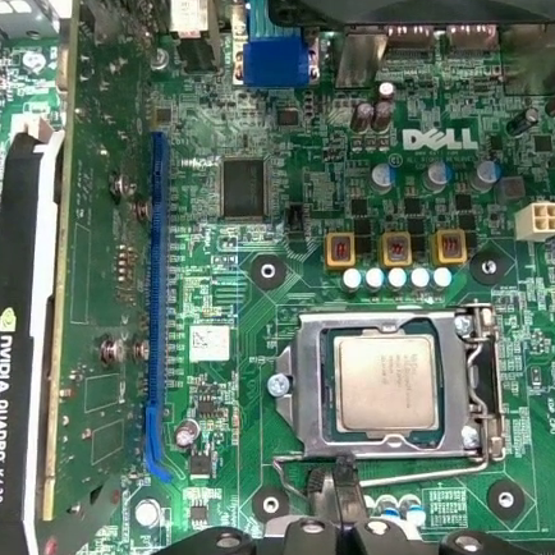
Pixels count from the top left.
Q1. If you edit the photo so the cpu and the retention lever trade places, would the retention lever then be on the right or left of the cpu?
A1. right

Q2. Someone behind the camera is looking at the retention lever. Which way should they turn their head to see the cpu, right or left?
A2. right

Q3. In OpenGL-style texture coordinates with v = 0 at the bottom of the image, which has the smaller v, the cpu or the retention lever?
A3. the retention lever

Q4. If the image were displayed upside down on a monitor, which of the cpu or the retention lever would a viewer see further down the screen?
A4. the cpu

